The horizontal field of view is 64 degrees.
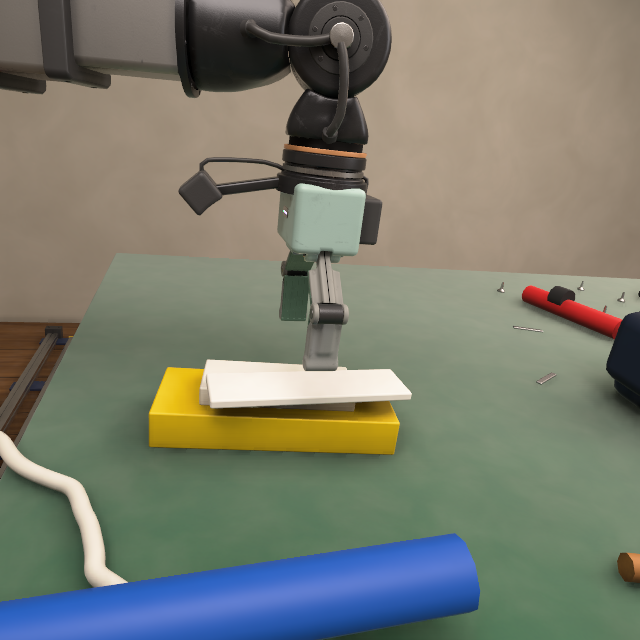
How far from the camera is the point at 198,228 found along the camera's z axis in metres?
2.623

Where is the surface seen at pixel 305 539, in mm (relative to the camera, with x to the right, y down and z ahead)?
(-10, 156, 360)

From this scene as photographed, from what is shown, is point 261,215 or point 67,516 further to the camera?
point 261,215

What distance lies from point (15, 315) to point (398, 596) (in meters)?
2.795

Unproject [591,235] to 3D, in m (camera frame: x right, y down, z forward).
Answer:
(1.728, -0.538, 3.228)

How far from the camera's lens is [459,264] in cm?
307.1

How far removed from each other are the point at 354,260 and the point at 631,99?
6.158 ft

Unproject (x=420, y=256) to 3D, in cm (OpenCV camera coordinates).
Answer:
(59.2, -37.4, 298.8)

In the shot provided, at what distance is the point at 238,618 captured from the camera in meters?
0.240

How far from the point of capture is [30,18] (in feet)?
1.032

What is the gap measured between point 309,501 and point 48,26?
14.62 inches

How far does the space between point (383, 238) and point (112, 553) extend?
105.55 inches

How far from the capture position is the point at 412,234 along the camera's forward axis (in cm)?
292.6

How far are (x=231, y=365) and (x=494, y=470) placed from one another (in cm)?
26.4

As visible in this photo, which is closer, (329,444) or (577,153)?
(329,444)

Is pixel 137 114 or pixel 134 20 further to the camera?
pixel 137 114

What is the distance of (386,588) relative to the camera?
0.254 metres

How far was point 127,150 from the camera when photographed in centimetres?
241.4

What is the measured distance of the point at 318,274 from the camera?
37.5cm

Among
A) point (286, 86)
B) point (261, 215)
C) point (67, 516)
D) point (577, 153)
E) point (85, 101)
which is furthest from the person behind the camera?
point (577, 153)

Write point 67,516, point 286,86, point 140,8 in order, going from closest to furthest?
point 140,8 → point 67,516 → point 286,86

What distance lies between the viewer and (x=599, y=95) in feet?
9.515

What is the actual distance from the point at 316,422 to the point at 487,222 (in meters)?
2.836
